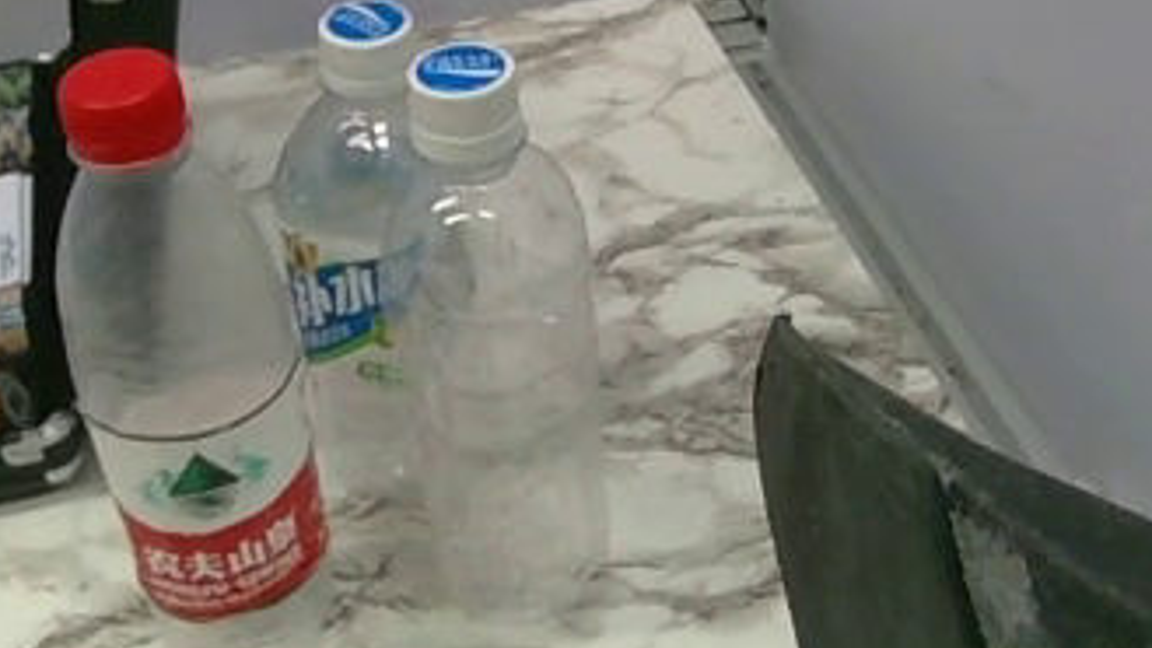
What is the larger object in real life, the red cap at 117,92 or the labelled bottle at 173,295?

The labelled bottle.

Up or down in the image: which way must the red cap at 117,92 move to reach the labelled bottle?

Down.

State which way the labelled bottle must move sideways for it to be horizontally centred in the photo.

Right.

